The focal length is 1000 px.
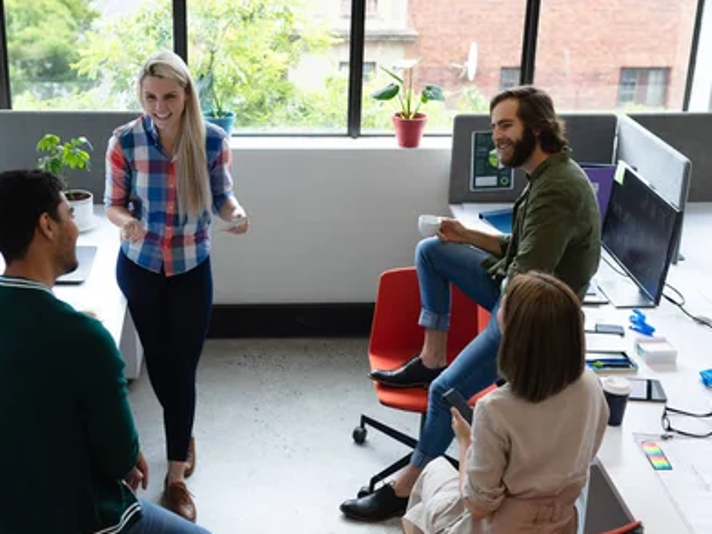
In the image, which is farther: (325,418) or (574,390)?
(325,418)

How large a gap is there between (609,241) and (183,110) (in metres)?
1.66

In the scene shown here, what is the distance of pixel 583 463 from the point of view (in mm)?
2321

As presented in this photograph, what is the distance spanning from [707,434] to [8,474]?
1767mm

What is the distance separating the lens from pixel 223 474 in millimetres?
3692

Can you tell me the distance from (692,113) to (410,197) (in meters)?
1.29

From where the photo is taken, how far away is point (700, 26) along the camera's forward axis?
470 cm

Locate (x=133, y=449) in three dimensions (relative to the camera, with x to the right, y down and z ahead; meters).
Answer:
(-0.46, 0.38, 2.08)

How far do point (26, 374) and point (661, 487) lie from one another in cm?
152

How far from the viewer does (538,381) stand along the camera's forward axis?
2.21 meters

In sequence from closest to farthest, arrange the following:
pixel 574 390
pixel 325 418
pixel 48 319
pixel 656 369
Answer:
pixel 48 319 → pixel 574 390 → pixel 656 369 → pixel 325 418

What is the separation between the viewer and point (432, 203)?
15.2 ft

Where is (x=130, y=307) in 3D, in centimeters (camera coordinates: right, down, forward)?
(-77, 14, 338)

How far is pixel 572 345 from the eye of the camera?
87.3 inches

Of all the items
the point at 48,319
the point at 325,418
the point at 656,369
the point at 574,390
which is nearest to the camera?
the point at 48,319

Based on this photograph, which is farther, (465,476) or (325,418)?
(325,418)

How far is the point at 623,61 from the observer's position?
474 cm

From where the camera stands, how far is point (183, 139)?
3.18 meters

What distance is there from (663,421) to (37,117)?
277 cm

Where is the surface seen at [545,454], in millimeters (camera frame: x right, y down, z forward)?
(418, 415, 2260)

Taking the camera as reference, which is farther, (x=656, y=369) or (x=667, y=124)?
(x=667, y=124)

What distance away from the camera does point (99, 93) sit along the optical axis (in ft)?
14.8

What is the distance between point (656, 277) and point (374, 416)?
1321 mm
